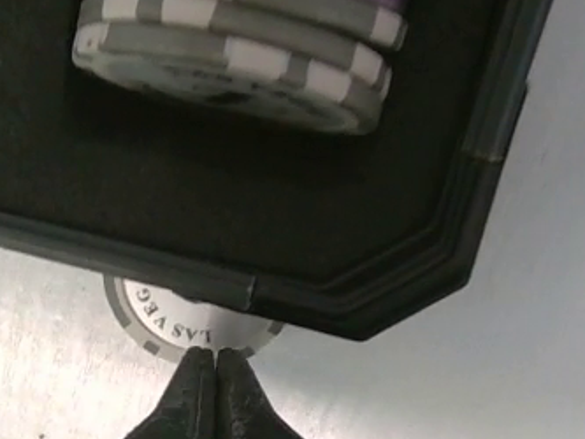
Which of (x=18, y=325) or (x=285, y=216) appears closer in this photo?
(x=285, y=216)

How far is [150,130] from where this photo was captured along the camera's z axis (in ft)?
0.323

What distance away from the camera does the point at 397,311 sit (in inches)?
3.93

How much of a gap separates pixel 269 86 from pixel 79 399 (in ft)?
0.334

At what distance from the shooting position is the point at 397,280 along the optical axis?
0.099m

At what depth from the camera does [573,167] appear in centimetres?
14.7

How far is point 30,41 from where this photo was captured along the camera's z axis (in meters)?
0.095

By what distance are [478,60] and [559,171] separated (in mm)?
60

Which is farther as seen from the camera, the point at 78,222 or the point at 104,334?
the point at 104,334

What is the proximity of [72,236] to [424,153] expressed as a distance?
0.154 ft

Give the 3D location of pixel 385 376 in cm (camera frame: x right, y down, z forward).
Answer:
(1.9, 3.3, 15.6)

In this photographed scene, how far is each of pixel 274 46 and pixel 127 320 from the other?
0.294 feet

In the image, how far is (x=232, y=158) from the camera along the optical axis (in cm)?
9.9

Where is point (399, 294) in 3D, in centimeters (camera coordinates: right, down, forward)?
(1.4, 1.0, 9.9)

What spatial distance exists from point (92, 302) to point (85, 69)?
71mm

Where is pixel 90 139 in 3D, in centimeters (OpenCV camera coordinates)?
(-2.6, -1.0, 9.8)

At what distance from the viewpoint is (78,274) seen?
154 millimetres

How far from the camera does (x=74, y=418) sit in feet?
0.528

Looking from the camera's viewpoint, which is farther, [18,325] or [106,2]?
[18,325]

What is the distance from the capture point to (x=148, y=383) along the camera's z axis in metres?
0.159

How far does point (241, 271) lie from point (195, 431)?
0.022 m
